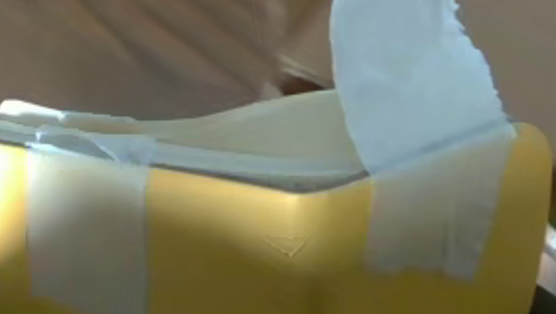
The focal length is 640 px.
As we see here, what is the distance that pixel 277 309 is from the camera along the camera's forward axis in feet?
0.250

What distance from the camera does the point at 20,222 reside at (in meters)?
0.080

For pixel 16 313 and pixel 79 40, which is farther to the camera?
pixel 79 40

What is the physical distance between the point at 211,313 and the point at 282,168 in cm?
1.9

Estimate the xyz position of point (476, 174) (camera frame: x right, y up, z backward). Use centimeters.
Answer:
(2.3, -0.2, -7.7)

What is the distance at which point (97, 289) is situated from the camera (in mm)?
81

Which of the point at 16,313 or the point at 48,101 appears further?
the point at 48,101

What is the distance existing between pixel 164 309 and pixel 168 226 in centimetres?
1.1

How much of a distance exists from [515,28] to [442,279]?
12.4 cm

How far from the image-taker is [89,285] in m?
0.081

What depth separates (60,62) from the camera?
296 mm

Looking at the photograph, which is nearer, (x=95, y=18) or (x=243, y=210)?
(x=243, y=210)

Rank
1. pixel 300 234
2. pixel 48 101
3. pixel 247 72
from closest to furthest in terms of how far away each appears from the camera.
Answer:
pixel 300 234 < pixel 247 72 < pixel 48 101

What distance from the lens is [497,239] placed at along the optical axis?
3.17 inches

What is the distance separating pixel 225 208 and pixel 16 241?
1.13 inches

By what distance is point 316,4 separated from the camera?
0.178 meters

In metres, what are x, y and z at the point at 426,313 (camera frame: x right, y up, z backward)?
(0.018, -0.018, -0.080)

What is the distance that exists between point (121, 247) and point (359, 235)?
0.028m

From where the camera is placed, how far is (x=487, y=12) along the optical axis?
18.5 cm

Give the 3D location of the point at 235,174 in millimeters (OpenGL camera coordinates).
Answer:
(-5, -2, -73)

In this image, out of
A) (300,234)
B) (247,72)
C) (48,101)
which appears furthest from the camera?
(48,101)

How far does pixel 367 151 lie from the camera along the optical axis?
0.252ft
